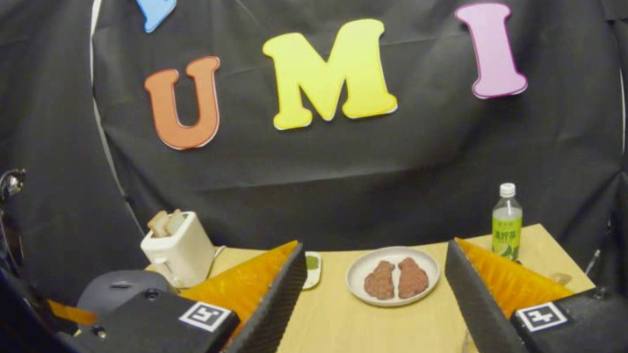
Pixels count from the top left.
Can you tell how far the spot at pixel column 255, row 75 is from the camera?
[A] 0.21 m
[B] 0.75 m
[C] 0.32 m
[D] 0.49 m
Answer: [B] 0.75 m
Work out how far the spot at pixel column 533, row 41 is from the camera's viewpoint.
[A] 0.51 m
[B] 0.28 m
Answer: [A] 0.51 m
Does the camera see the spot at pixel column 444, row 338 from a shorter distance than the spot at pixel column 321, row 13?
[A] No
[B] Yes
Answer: [B] Yes
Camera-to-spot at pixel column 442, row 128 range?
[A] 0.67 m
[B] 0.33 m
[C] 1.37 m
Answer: [A] 0.67 m
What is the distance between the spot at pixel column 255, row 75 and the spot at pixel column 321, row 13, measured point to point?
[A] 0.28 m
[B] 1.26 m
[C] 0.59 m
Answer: [A] 0.28 m
